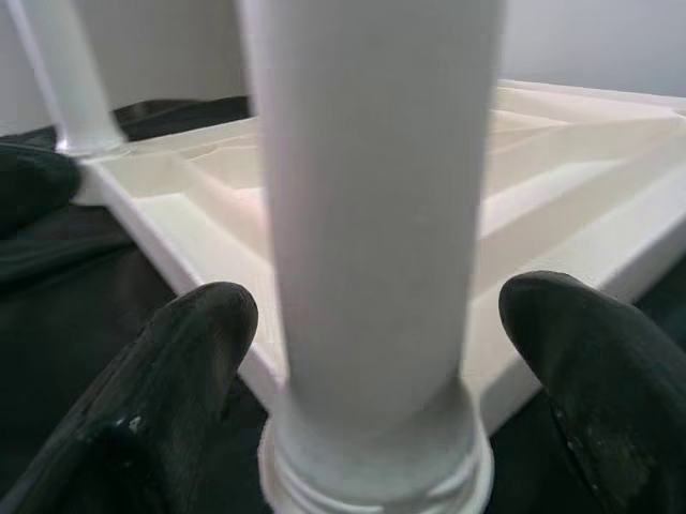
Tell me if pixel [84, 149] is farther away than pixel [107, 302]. Yes.
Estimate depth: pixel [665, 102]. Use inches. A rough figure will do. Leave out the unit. 11
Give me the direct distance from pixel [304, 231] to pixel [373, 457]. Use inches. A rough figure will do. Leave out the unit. 2
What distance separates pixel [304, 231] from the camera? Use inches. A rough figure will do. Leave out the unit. 3
